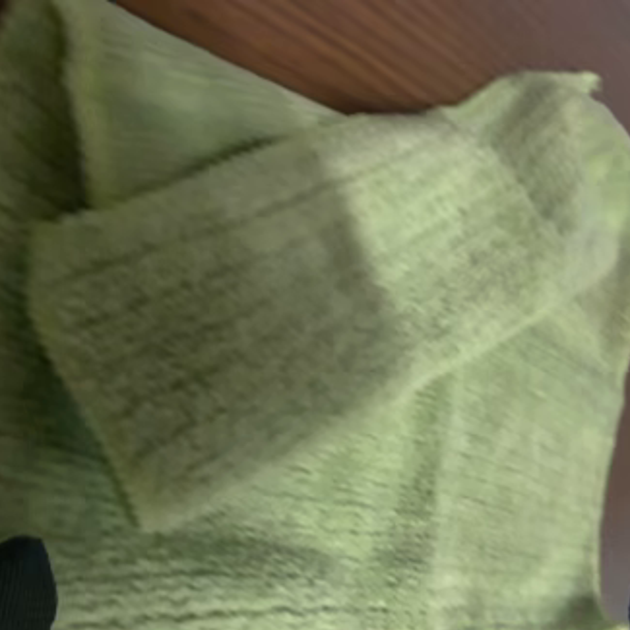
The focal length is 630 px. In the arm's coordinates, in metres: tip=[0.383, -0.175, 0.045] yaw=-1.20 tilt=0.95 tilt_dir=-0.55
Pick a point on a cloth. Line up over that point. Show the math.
Cloth: pixel (283, 307)
Going straight down, the gripper lands at: (191, 532)
Error right in the image: about 0.021 m
Error up in the image: about 0.045 m
Image right, in the arm's axes = (cos(yaw), sin(yaw)) = (cos(-1.20), sin(-1.20)) = (0.362, -0.932)
Image up, in the arm's axes = (-sin(yaw), cos(yaw)) = (0.932, 0.362)
Move = error right * image right + error up * image up = 0.021 * (0.362, -0.932) + 0.045 * (0.932, 0.362) = (0.050, -0.003) m
Target = tip + move = (0.383, -0.175) + (0.050, -0.003) = (0.433, -0.178) m
Length of the move = sqrt(0.050^2 + (-0.003)^2) = 0.050 m
Already lined up (within 0.02 m)? 0.050 >= 0.02, so no
